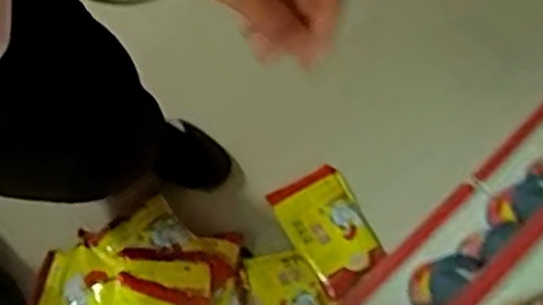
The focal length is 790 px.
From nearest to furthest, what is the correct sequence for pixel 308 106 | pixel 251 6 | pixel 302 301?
pixel 251 6 < pixel 302 301 < pixel 308 106

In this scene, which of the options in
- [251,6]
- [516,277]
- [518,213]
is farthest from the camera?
[518,213]

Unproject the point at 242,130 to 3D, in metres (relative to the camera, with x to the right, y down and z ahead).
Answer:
(-0.083, -0.064, 2.222)

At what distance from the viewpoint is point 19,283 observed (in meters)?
1.344

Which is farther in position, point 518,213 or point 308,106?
point 308,106

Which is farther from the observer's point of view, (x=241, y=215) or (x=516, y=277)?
(x=241, y=215)

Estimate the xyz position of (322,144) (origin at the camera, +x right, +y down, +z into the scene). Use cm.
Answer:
(13.8, -2.3, 220.5)

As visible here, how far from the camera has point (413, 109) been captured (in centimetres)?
219.0

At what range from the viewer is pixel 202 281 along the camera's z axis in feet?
4.042

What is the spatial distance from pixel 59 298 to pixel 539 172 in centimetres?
78.7

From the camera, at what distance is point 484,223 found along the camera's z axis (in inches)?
50.20

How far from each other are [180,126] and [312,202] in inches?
10.76

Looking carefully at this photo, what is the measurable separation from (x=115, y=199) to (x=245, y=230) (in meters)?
0.240

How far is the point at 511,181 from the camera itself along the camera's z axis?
1297 millimetres

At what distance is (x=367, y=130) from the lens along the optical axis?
2200 millimetres

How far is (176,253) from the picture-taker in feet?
4.131

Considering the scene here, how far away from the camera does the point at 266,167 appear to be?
2.188 m

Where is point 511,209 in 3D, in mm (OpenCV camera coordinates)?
(356, 84, 1234)

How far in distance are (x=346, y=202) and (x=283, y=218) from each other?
123mm

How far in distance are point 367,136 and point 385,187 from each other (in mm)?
167

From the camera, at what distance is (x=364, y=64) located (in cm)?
227.3

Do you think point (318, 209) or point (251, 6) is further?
point (318, 209)

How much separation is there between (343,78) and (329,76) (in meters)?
0.064
